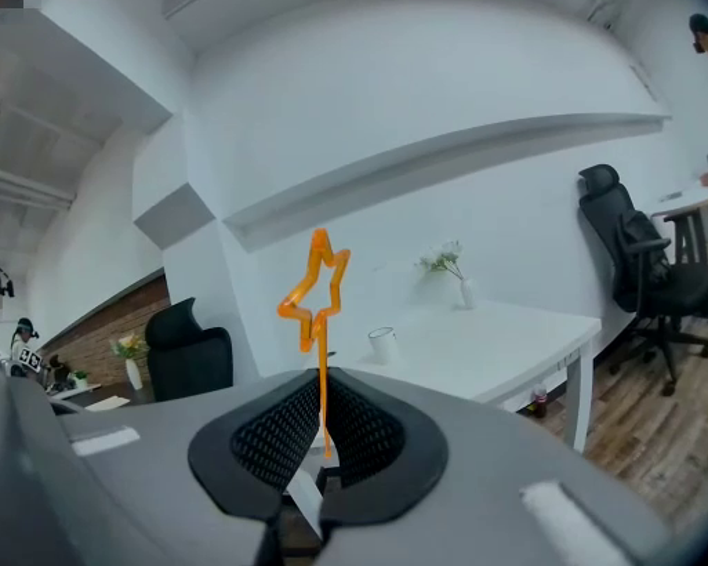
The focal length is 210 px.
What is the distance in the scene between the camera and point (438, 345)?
606mm

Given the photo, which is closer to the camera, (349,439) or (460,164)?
(349,439)

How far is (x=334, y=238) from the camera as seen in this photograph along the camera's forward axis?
3.094 ft

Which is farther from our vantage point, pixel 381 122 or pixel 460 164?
pixel 460 164

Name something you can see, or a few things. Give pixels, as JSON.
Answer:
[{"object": "orange star stick", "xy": [316, 291]}]

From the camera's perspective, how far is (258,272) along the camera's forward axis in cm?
95.9

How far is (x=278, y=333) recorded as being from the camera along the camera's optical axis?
951 mm

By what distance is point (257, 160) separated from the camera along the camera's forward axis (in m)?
0.792

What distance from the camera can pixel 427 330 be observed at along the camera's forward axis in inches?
30.31

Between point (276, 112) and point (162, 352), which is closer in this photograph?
point (162, 352)

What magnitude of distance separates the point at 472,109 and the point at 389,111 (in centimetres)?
41.0

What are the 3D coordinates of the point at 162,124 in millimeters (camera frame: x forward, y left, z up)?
(641, 992, 842)

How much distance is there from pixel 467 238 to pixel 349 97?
860 mm

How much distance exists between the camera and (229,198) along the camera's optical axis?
79.9 centimetres

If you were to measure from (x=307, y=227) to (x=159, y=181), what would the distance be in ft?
2.454

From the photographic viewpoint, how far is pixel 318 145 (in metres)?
0.783

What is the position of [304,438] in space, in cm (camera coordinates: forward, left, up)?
(7.8, 1.9, -6.8)

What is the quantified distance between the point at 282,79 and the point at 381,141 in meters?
0.702
